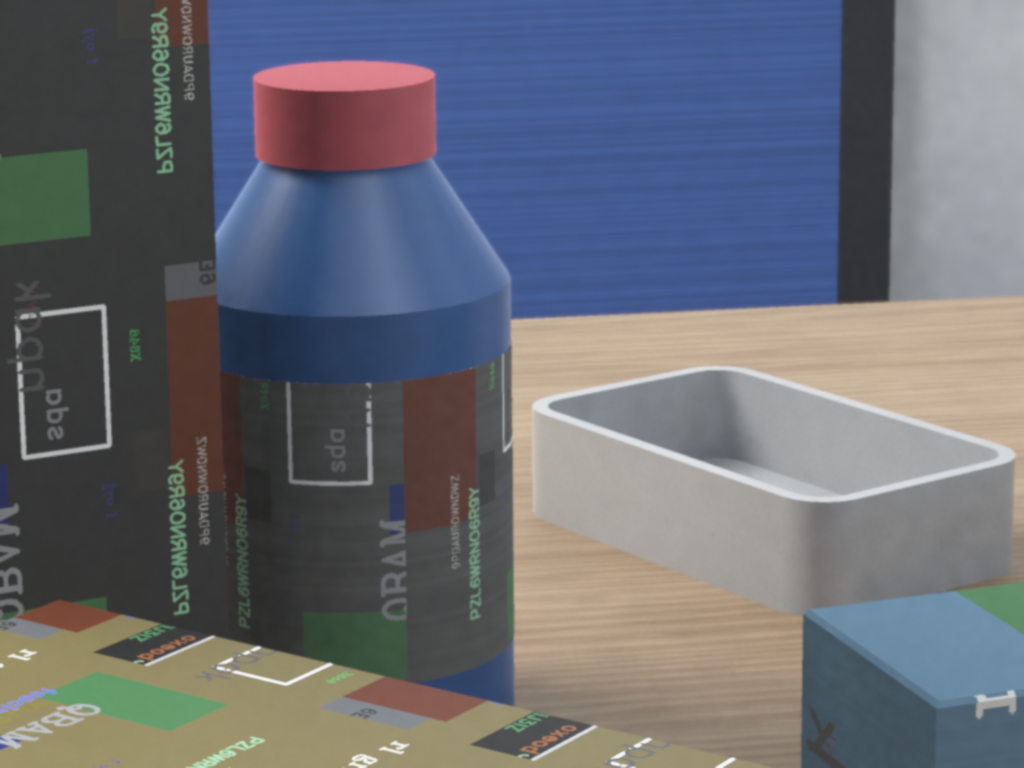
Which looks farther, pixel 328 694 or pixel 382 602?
pixel 382 602

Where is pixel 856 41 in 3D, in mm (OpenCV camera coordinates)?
(309, -307, 2936)

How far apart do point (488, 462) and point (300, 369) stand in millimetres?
38

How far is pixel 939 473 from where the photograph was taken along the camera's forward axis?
0.632 m

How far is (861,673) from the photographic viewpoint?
1.599 ft

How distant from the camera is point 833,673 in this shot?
19.57 inches

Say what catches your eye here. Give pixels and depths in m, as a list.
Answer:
- bottle (365,391): 0.529 m

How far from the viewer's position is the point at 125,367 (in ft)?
1.583

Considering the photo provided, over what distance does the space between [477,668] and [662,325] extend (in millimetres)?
306

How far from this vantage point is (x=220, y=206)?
2.260 meters

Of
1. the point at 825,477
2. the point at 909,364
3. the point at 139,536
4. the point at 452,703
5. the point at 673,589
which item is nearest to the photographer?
the point at 452,703

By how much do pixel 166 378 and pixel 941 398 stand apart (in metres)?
0.326

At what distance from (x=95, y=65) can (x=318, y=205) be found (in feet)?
0.230

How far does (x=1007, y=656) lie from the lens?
483 mm

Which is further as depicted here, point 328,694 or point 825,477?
point 825,477

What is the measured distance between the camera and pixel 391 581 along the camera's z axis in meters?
0.538

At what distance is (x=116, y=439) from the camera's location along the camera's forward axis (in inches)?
19.07

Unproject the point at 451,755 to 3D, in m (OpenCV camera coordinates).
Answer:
(-0.007, 0.043, 0.383)
